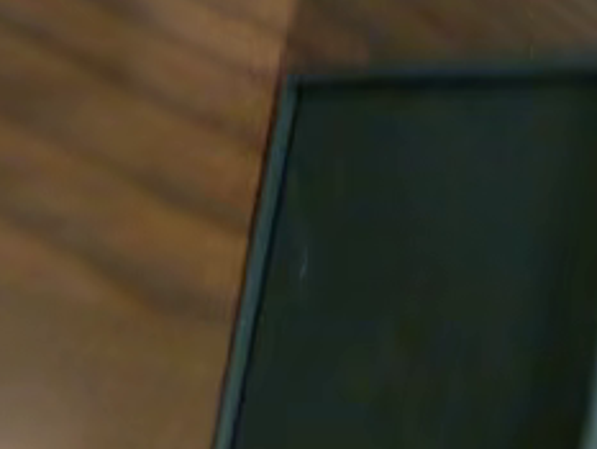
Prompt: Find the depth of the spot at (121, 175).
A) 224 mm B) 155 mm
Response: B) 155 mm

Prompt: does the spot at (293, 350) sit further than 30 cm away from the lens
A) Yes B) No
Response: B) No

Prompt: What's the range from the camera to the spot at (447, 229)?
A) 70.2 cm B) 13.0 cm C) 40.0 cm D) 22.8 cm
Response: B) 13.0 cm

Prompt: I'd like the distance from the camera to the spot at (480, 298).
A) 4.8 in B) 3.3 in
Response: A) 4.8 in

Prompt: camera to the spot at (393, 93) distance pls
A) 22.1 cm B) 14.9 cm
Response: B) 14.9 cm

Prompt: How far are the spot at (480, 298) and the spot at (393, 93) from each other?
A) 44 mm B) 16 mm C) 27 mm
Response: A) 44 mm

